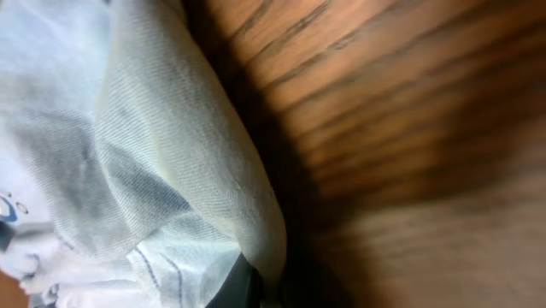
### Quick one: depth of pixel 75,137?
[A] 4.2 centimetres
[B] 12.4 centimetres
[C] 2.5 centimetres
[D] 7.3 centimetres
B

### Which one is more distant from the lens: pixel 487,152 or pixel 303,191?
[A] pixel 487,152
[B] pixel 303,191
B

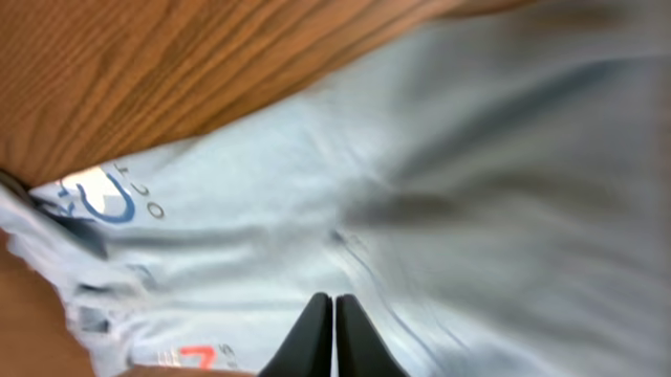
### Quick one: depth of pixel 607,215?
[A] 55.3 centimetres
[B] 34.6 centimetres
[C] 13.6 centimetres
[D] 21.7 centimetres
C

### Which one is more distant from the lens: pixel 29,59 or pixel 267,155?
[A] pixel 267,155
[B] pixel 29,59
B

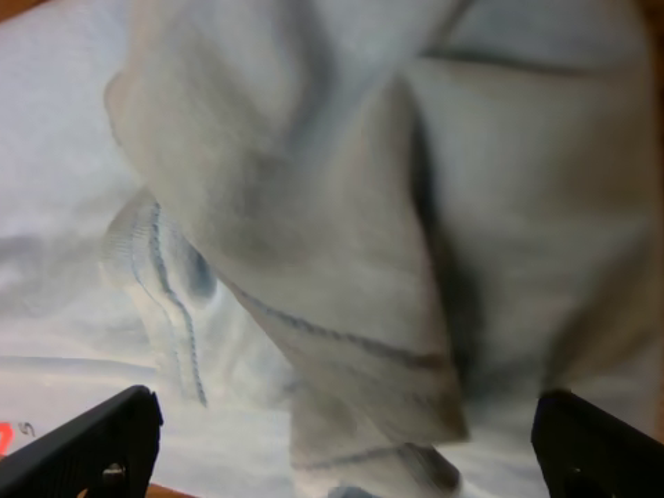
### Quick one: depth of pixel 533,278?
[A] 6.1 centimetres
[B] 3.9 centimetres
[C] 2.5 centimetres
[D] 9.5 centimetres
D

